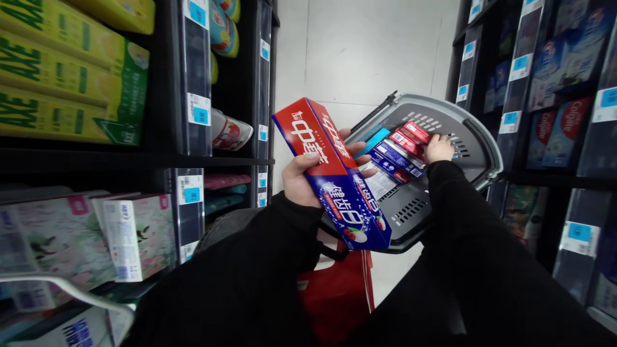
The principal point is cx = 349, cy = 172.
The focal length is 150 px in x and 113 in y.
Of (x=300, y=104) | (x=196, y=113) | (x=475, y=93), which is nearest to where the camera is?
(x=300, y=104)

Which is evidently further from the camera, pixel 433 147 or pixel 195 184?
pixel 433 147

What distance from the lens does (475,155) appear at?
1.408 ft

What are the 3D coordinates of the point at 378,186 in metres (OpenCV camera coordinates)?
(0.123, 0.079, 0.663)

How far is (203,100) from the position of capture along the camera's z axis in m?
0.338

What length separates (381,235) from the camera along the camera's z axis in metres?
0.164

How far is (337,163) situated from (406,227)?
1.256 feet

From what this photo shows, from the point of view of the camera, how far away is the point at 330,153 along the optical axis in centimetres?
15.8

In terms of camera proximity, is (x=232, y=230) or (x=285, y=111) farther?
(x=232, y=230)

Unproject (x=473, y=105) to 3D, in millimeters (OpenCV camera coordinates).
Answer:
(500, -354, 625)

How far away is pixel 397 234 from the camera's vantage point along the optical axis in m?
0.423

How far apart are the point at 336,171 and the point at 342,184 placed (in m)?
0.019

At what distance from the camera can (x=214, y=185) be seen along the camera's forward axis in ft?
1.486

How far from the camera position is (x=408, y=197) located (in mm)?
553

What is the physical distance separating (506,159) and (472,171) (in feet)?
0.431

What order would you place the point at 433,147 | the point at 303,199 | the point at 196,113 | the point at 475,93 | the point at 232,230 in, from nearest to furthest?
1. the point at 303,199
2. the point at 232,230
3. the point at 196,113
4. the point at 433,147
5. the point at 475,93

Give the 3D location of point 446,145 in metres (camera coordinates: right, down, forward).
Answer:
(0.271, -0.098, 0.435)

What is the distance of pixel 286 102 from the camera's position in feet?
2.323

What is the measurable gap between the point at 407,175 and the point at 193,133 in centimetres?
66.3

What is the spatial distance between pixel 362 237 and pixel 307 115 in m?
0.181

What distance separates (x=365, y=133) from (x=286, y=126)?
0.772 feet

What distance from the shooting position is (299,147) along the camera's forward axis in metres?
0.169
